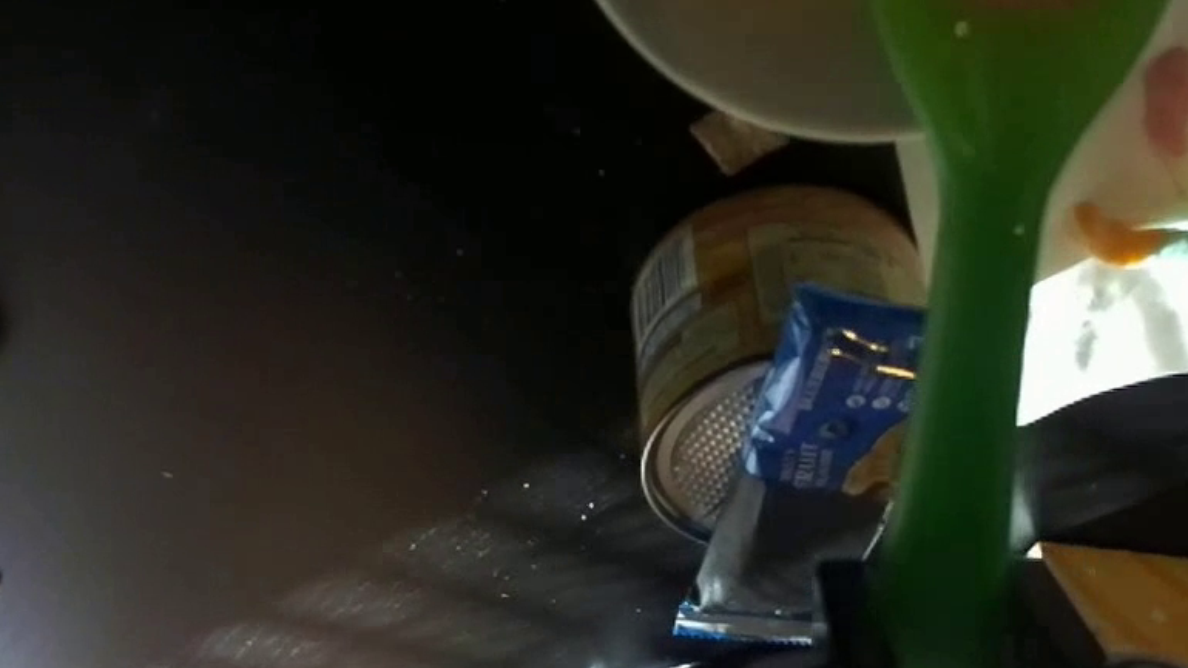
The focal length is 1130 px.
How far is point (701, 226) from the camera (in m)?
0.288
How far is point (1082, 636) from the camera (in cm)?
14.1
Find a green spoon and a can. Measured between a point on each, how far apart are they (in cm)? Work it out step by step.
Green spoon: at (1012, 68), depth: about 14.6 cm
Can: at (779, 238), depth: about 27.8 cm
Offset across the image: about 2.6 cm
Depth offset = 27.8 - 14.6 = 13.2 cm
Distance = sqrt(offset across the image^2 + depth offset^2) = sqrt(2.6^2 + 13.2^2) = 13.5 cm
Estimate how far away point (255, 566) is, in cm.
41.8
